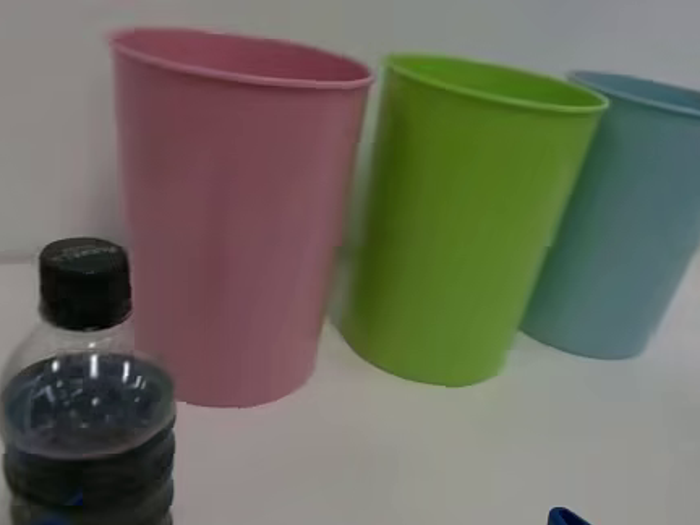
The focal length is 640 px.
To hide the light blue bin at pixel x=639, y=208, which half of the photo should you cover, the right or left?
Right
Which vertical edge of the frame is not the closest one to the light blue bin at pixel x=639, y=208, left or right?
Left
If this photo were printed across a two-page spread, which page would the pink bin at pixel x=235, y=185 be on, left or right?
Left
